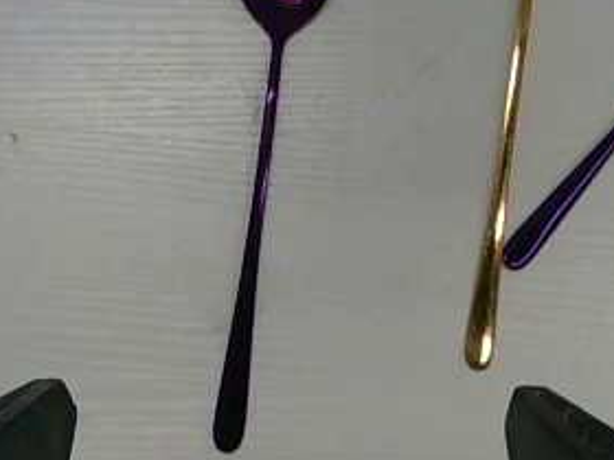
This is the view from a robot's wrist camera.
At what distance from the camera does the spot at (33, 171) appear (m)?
about 0.316 metres

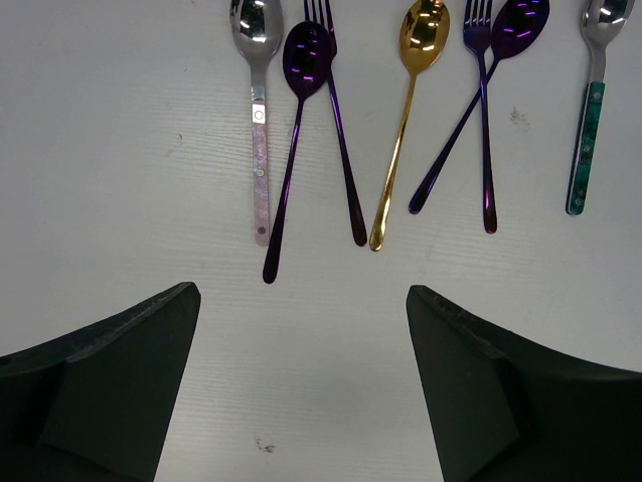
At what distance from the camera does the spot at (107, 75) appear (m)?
about 0.311 metres

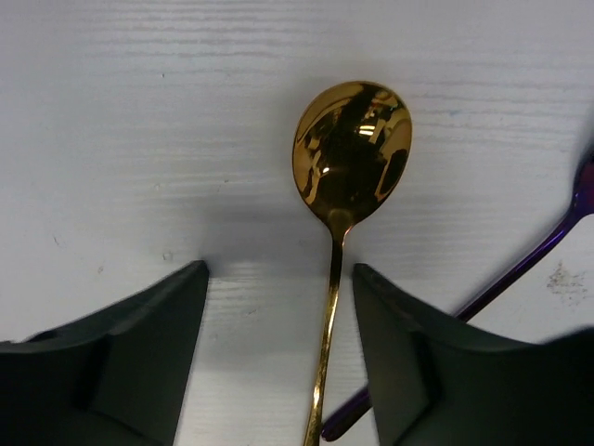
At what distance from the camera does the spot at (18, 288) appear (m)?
about 0.154 metres

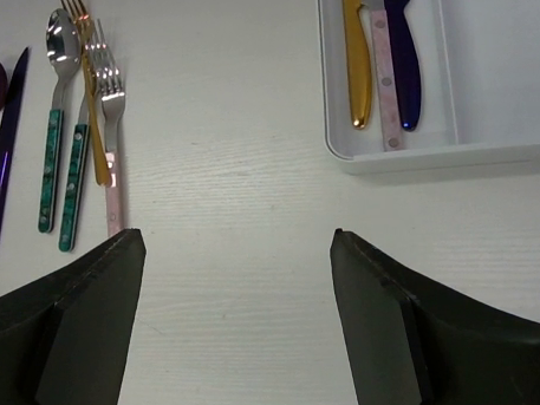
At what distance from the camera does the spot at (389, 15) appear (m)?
about 0.347 metres

